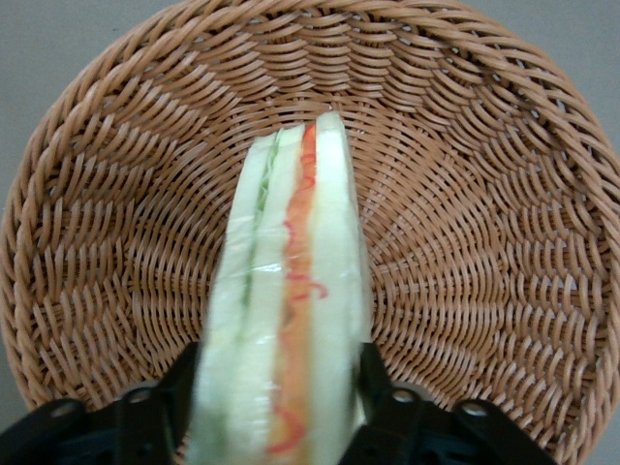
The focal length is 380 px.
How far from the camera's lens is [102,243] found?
0.200 m

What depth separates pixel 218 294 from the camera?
14.0 centimetres

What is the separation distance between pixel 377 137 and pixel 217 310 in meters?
0.122

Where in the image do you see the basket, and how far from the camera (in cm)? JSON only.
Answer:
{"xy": [465, 194], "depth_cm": 20.1}

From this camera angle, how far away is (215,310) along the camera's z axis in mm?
137

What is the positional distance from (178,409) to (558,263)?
18.1 centimetres

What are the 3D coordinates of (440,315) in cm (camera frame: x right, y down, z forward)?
(7.2, 4.4, 21.0)

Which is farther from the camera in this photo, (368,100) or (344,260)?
(368,100)

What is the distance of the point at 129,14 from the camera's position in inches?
7.89

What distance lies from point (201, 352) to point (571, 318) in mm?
174

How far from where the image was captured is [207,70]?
16.9cm

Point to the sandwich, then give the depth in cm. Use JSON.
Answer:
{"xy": [291, 291], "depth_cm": 13.5}

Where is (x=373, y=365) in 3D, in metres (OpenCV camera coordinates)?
(0.022, 0.045, 0.133)

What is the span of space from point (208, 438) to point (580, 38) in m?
0.262

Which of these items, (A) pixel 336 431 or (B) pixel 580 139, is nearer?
(A) pixel 336 431

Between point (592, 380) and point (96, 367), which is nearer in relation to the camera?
point (592, 380)

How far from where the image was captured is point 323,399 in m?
0.126

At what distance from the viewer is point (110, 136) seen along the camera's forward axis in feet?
0.565

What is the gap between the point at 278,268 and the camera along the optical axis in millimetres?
138
